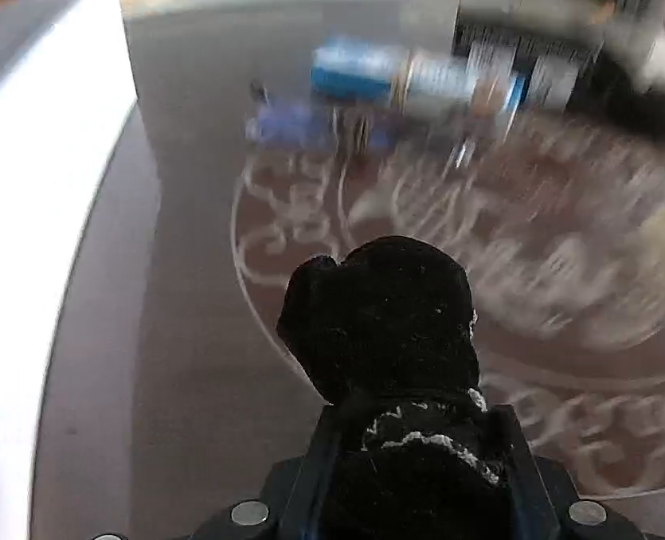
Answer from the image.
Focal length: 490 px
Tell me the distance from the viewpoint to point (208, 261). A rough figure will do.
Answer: 237 mm
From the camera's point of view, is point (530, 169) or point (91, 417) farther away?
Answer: Point (530, 169)
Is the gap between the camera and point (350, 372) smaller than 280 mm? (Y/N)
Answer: Y
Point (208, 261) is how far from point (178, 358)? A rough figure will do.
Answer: 54 mm
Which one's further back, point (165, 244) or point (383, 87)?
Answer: Point (383, 87)
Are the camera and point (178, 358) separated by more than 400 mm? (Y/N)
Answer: N
